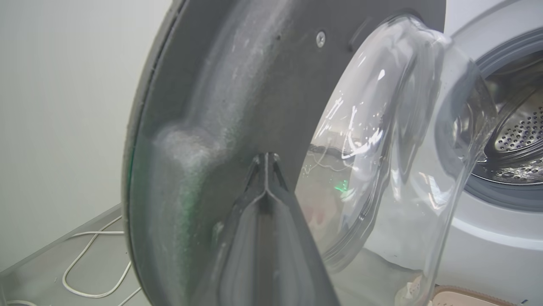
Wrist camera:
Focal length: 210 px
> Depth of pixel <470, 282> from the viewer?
Approximately 0.499 m.
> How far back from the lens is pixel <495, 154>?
Approximately 0.408 m.
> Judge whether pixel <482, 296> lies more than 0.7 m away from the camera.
No.
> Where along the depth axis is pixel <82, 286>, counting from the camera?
Approximately 0.556 m.
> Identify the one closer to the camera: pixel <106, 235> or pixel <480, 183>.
Pixel <480, 183>.
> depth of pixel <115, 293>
Approximately 0.551 m.
